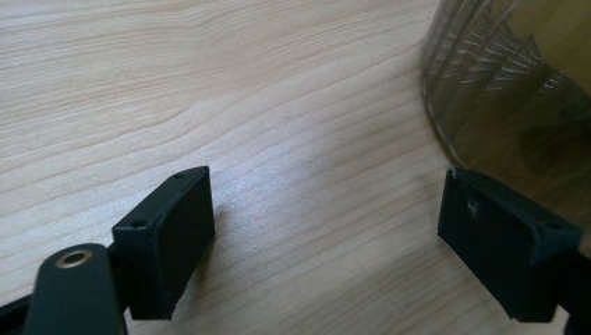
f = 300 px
- Which is nearest the camera out of point <108, 62> and point <495, 137>?
- point <495, 137>
- Which object, point <498, 35> or point <392, 200>, has more distance to the camera?
- point <392, 200>
- Depth of point <3, 201> from the viewer?
- around 103 millimetres
- How far off is point <498, 35> from point <392, 200>?
- around 61 millimetres
- How far would I have to move to get from point <3, 201> to point <108, 62> in a straight line?
- around 69 millimetres
- Give me the range from the camera to point <515, 85>.
- around 87 millimetres
